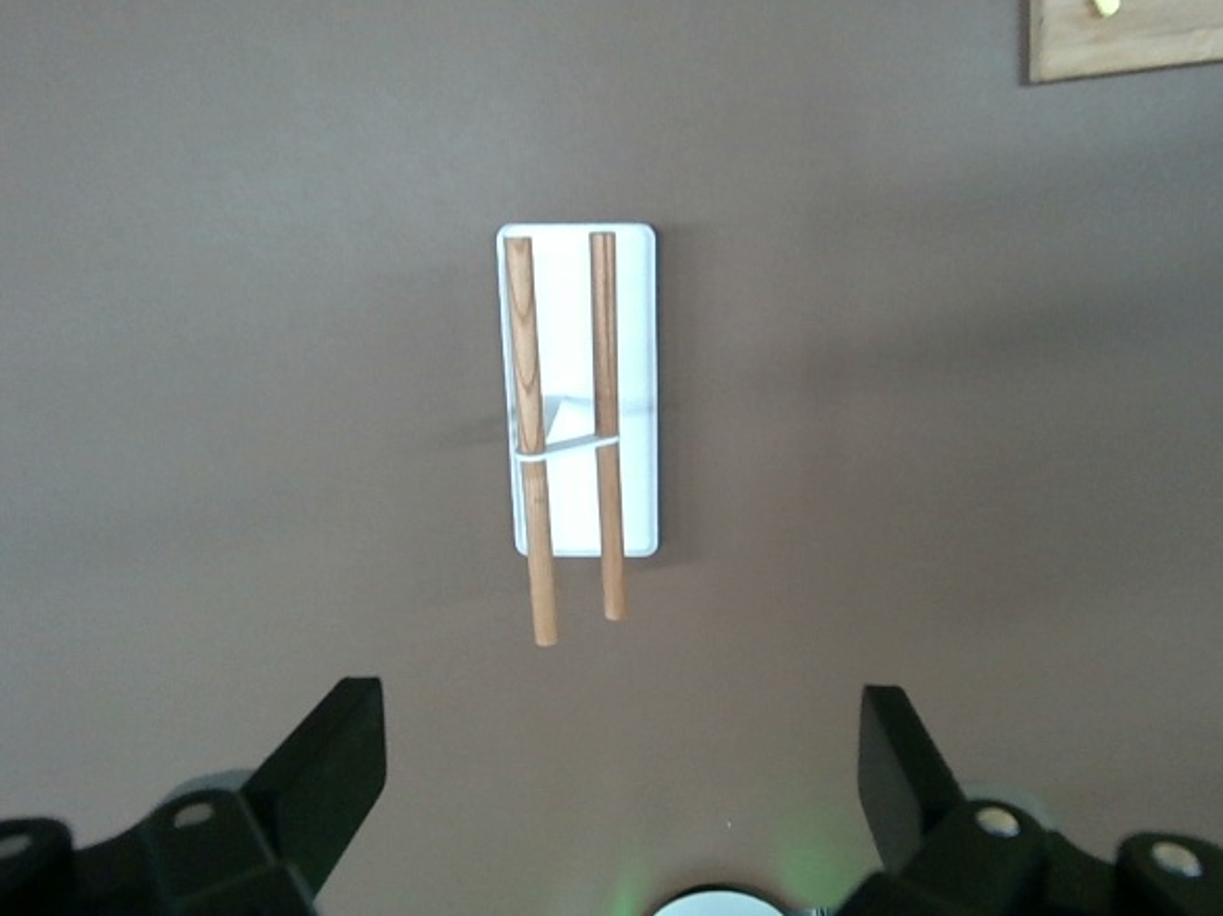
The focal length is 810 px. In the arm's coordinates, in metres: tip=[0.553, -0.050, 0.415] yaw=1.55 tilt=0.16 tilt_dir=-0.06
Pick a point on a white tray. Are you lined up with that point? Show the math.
White tray: at (637, 384)
Going straight down, the gripper lands at: (662, 368)
Error right in the image ≈ -0.018 m
Error up in the image ≈ -0.010 m
Image right, in the arm's axes = (cos(yaw), sin(yaw)) = (cos(1.55), sin(1.55)) = (0.021, 1.000)
Image up, in the arm's axes = (-sin(yaw), cos(yaw)) = (-1.000, 0.021)
Move = error right × image right + error up × image up = -0.018 × (0.021, 1.000) + (-0.010) × (-1.000, 0.021) = (0.010, -0.018) m
New position = tip + move = (0.553, -0.050) + (0.010, -0.018) = (0.563, -0.068) m
Distance to move = √(0.010² + (-0.018)²) = 0.021 m
Lined up (within 0.02 m)? 0.021 ≥ 0.02, so no
